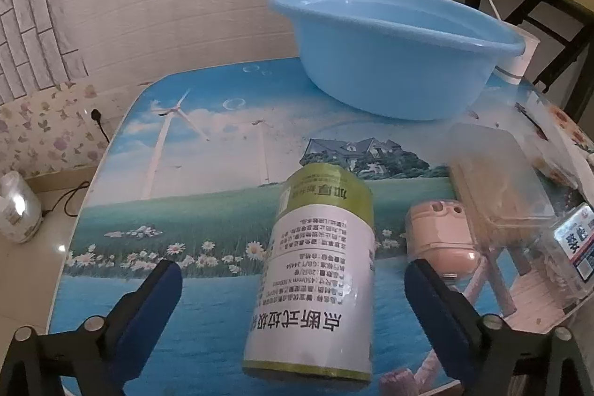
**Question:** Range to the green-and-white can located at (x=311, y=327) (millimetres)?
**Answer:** Depth: 82 millimetres.

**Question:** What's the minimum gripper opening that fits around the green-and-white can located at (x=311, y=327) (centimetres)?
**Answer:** Just about 4.2 centimetres.

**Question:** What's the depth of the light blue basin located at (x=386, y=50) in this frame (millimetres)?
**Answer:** Close to 169 millimetres.

